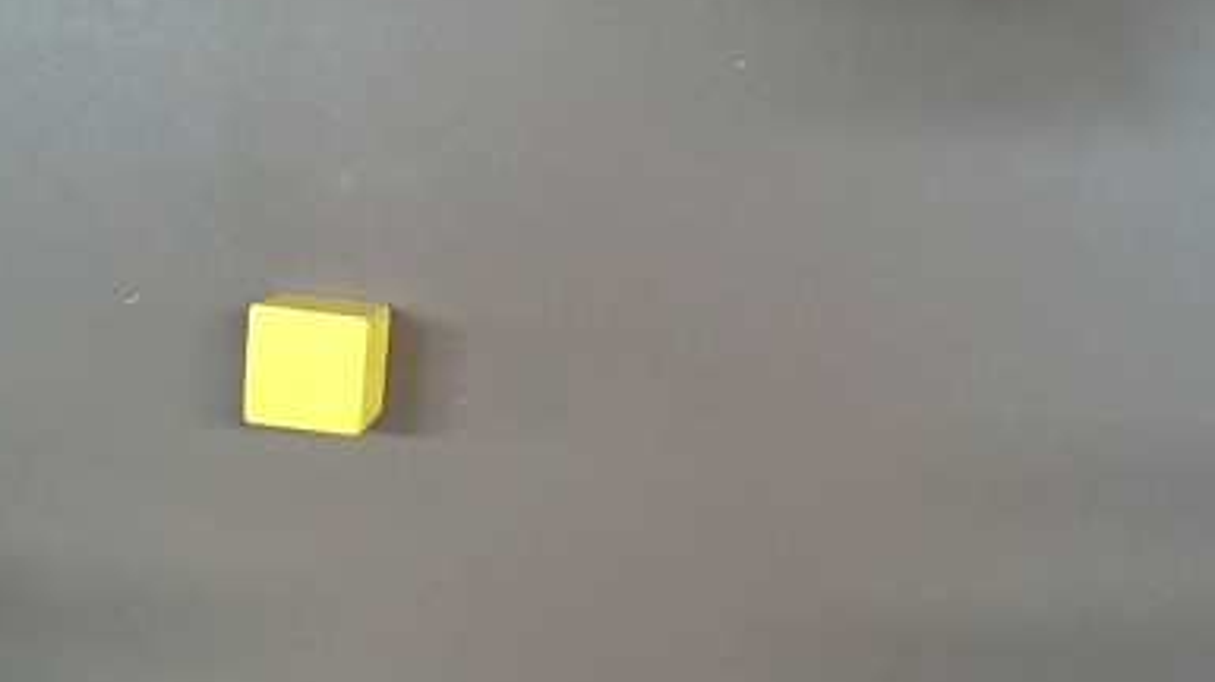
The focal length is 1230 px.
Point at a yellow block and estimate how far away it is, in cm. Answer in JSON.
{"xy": [317, 364], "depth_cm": 49.5}
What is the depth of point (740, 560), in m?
0.556
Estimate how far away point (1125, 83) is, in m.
0.498
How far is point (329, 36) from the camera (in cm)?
51.1
